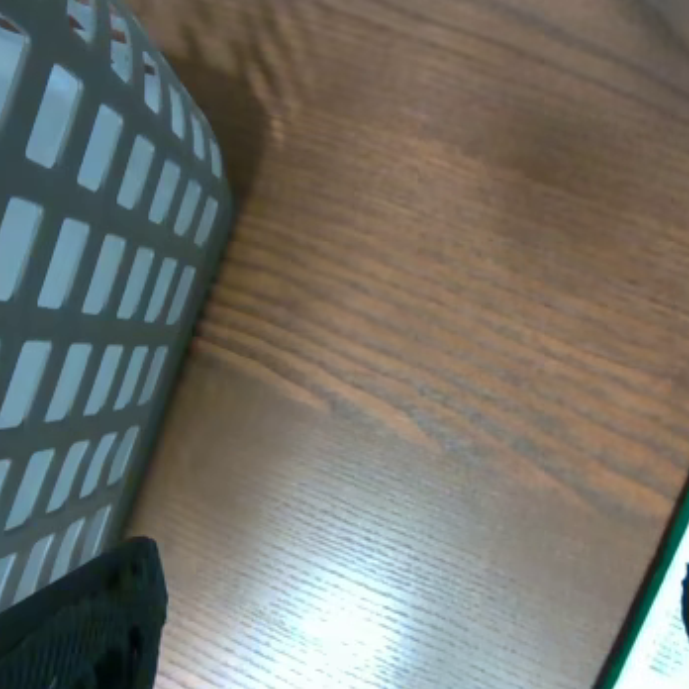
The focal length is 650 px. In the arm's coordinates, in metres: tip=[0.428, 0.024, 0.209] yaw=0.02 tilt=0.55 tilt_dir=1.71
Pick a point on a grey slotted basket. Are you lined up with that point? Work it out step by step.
Grey slotted basket: at (10, 208)
Going straight down, the gripper lands at: (451, 454)
Gap right in the image ≈ -0.104 m
Gap up in the image ≈ 0.071 m
Image right, in the arm's axes = (cos(yaw), sin(yaw)) = (cos(0.02), sin(0.02)) = (1.000, 0.020)
Image up, in the arm's axes = (-sin(yaw), cos(yaw)) = (-0.020, 1.000)
Move = gap right * image right + gap up * image up = -0.104 * (1.000, 0.020) + 0.071 * (-0.020, 1.000) = (-0.105, 0.069) m
New position = tip + move = (0.428, 0.024) + (-0.105, 0.069) = (0.323, 0.093) m
Distance to move = sqrt((-0.105)^2 + 0.069^2) = 0.126 m
Lined up (within 0.02 m)? 0.126 >= 0.02, so no
